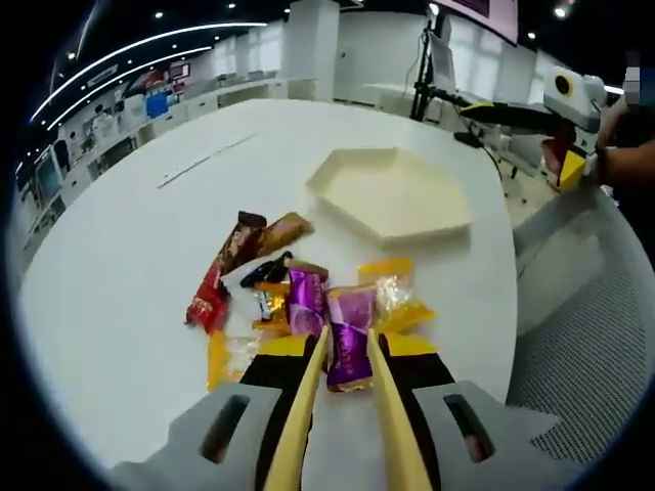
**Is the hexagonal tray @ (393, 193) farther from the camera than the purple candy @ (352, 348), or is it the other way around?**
hexagonal tray

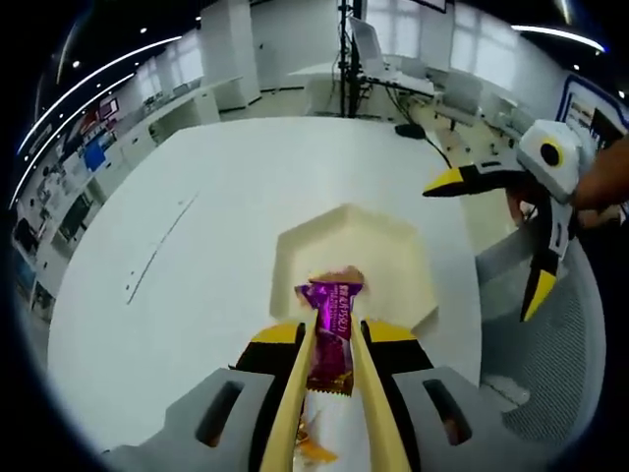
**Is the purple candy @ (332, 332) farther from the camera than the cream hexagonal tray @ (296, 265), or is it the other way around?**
cream hexagonal tray

